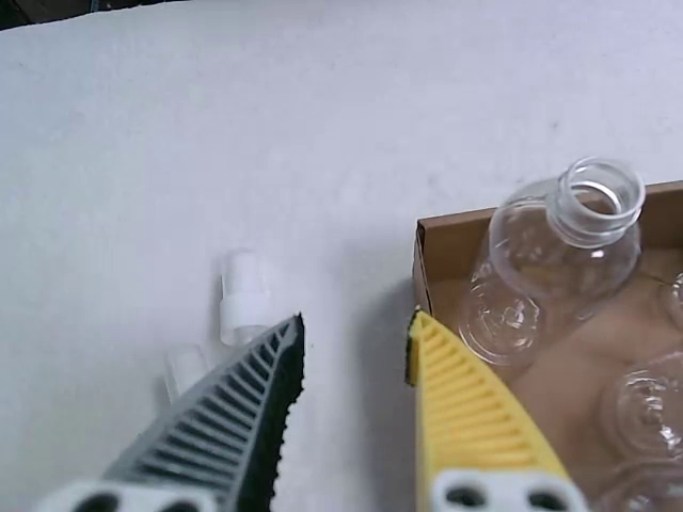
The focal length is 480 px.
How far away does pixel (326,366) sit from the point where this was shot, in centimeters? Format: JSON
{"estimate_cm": 22.3}

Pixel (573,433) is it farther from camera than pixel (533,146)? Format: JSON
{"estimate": false}

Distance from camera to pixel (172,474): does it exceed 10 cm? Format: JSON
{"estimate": false}

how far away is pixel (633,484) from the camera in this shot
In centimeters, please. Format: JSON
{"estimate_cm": 18.7}

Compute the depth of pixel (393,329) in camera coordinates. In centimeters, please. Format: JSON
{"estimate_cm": 22.9}

